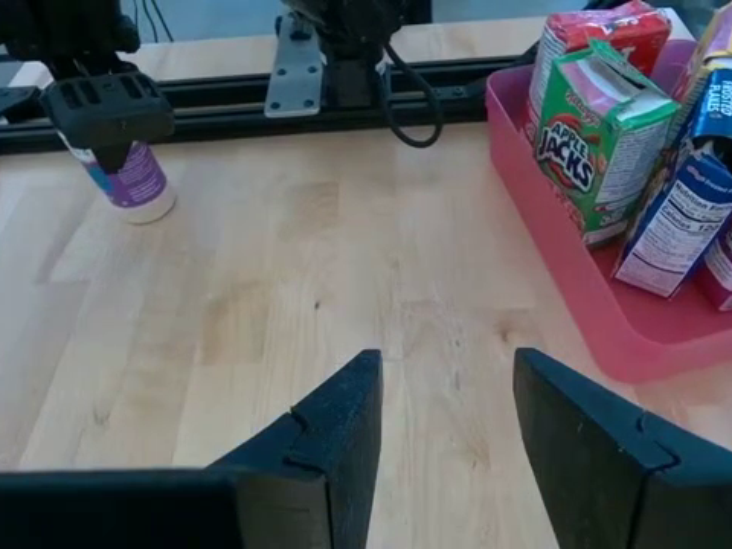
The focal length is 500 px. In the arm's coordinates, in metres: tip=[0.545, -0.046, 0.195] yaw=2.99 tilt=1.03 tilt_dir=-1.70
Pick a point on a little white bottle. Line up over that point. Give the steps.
Little white bottle: at (136, 180)
Spot straight below the gripper: (436, 539)
Error right in the image ≈ -0.204 m
Error up in the image ≈ 0.223 m
Image right, in the arm's axes = (cos(yaw), sin(yaw)) = (cos(2.99), sin(2.99)) = (-0.989, 0.151)
Image up, in the arm's axes = (-sin(yaw), cos(yaw)) = (-0.151, -0.989)
Move = error right × image right + error up × image up = -0.204 × (-0.989, 0.151) + 0.223 × (-0.151, -0.989) = (0.168, -0.251) m
New position = tip + move = (0.545, -0.046) + (0.168, -0.251) = (0.713, -0.297) m
Length of the move = √(0.168² + (-0.251)²) = 0.302 m
Lined up before moving (within 0.02 m)? 0.302 ≥ 0.02, so no
